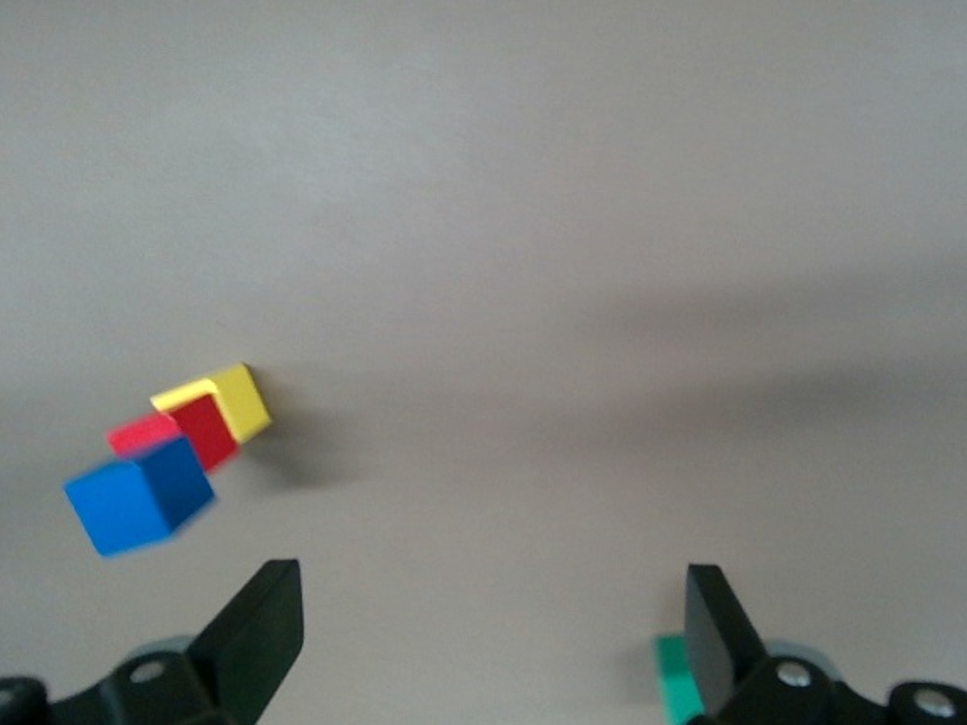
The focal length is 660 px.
- What direction, left or right, puts the gripper in line with the red block located at (196, 420)?
= left
- What's the distance from my viewpoint to the yellow cube located at (233, 390)? Answer in centimeters. Roughly is fine. Just the number.
= 48
- How far would the fingers have to move in a straight line to touch the small matte blue cube located at (132, 501)? Answer in centimeters. Roughly is fine. Just the number.
= 31
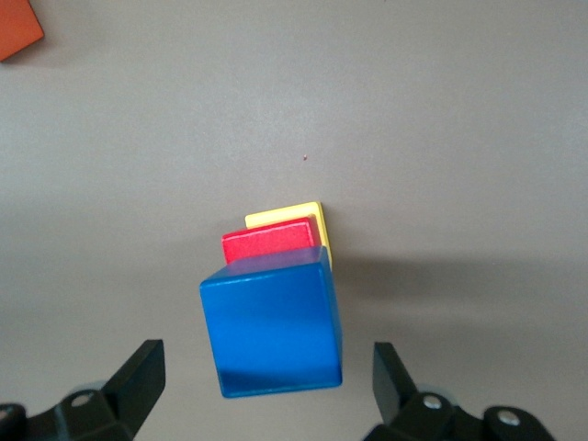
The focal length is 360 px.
- What direction, left or right, puts the gripper in line with the red block located at (297, 233)?
= right
- What's the distance from my viewpoint to the red block located at (297, 233)? Answer in centimeters. Roughly is fine. Just the number.
= 18
- How far would the fingers have to move in a straight line to touch the small matte blue cube located at (270, 303)? Answer in centimeters. Roughly is fine. Just the number.
= 4
